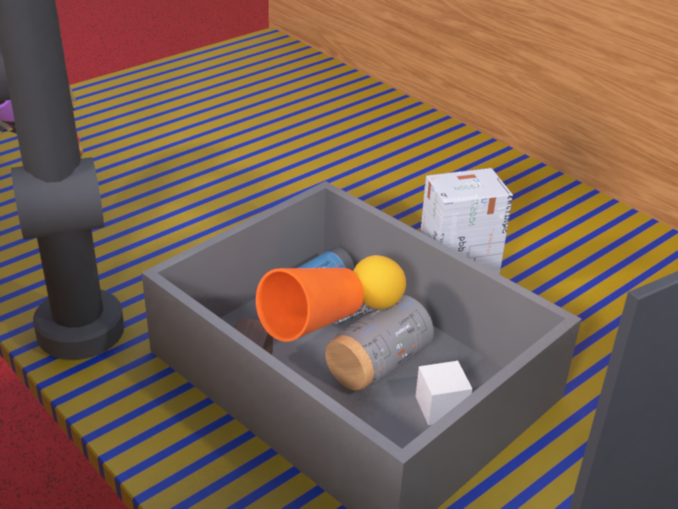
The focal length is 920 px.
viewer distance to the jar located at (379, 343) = 105.4 centimeters.
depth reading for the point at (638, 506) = 66.9 centimeters.
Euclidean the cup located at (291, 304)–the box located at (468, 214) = 26.0 centimeters.
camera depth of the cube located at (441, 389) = 102.2 centimeters.
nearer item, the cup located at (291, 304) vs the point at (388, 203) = The cup located at (291, 304).
